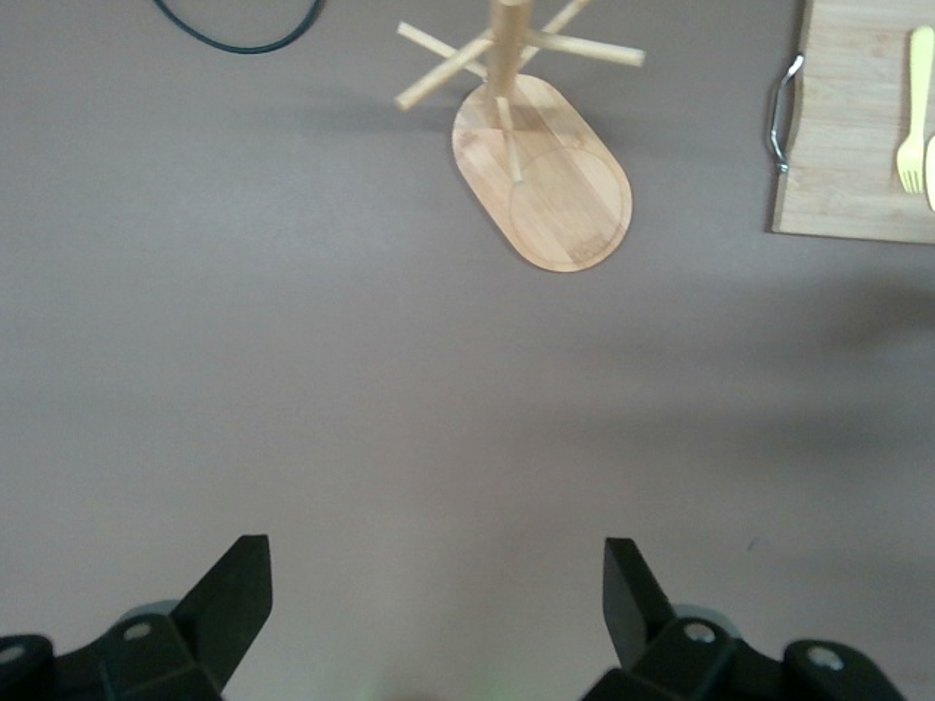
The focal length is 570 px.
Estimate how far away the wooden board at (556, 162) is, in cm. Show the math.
Actual span ≈ 13.5 cm
Edges: (488, 212), (594, 135)
Span in the image = √((594 − 488)² + (212 − 135)²) = 131 px
Depth = focal length × actual span ÷ span in the image = 570 × 13.5 ÷ 131 = 58.7 cm
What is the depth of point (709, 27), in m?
0.575
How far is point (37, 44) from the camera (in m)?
0.577
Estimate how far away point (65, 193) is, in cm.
60.0
